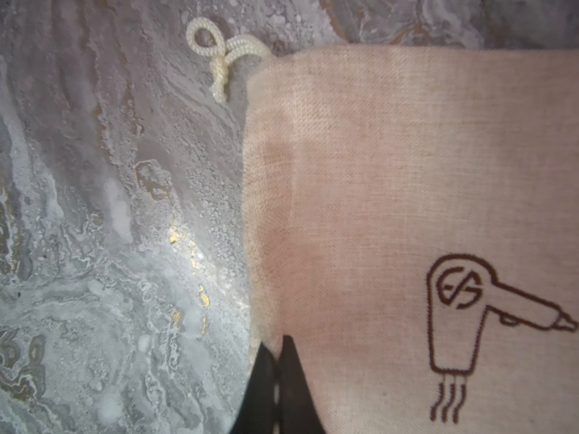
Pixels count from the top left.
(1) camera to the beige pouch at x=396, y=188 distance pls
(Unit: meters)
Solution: 0.110
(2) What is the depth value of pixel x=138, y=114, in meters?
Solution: 0.117
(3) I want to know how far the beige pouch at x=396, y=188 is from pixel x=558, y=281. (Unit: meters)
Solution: 0.079
